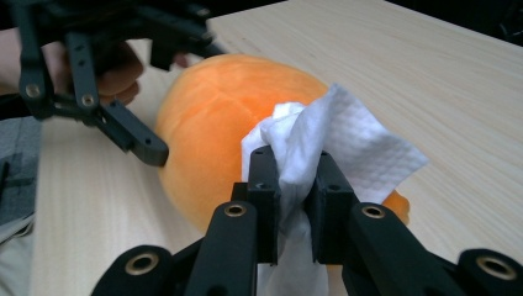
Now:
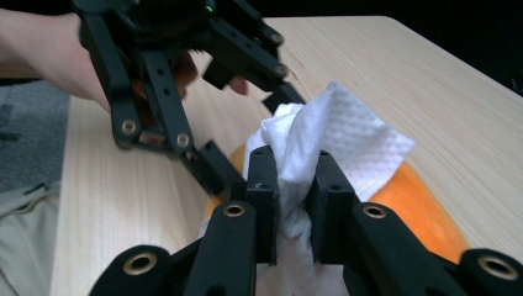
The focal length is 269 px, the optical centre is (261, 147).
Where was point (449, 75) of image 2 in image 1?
[408, 29]
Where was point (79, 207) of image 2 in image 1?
[54, 213]
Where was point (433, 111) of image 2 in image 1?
[391, 65]
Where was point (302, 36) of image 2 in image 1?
[260, 24]
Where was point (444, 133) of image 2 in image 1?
[403, 84]
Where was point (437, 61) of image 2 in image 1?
[396, 18]
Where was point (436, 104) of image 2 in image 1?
[394, 58]
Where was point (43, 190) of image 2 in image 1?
hidden
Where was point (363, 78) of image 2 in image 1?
[320, 49]
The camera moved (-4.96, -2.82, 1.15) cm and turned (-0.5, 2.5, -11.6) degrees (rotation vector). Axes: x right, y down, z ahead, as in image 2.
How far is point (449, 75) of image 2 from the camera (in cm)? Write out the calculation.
Same point in image 1: (408, 29)
Lens distortion: small
With the camera's turn undone = (408, 29) rotated by (0.5, -2.5, 11.6) degrees = (414, 59)
Shift in x = 414 - 449 = -35 px
Pixels from centre = 414 - 261 = 153 px
Depth = (focal length * move right - pixels from centre * move ahead) / shift = (269 * (-4.96) - 153 * 1.15) / (-35) = (-1334.24 - 175.95) / (-35) = -1510.19 / (-35) = 43.1 cm
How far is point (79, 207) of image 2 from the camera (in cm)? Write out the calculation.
Same point in image 1: (54, 213)
Lens distortion: small
With the camera's turn undone = (54, 213) rotated by (0.5, -2.5, 11.6) degrees = (26, 167)
Shift in x = 26 - 79 = -53 px
Pixels from centre = 26 - 261 = -235 px
Depth = (focal length * move right - pixels from centre * move ahead) / shift = (269 * (-4.96) - (-235) * 1.15) / (-53) = (-1334.24 - (-270.25)) / (-53) = -1063.99 / (-53) = 20.1 cm
